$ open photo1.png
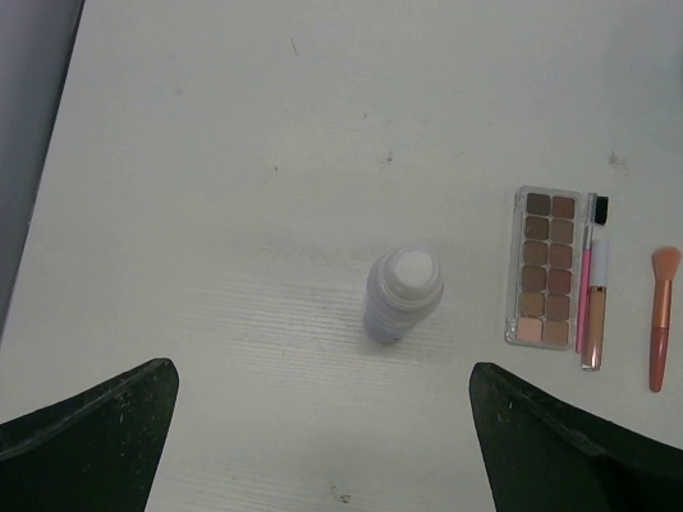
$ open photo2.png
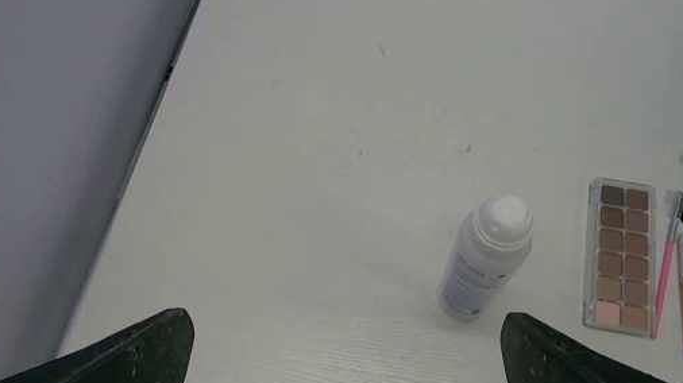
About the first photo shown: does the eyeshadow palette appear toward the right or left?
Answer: Right
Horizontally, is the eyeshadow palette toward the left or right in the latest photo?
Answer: Right
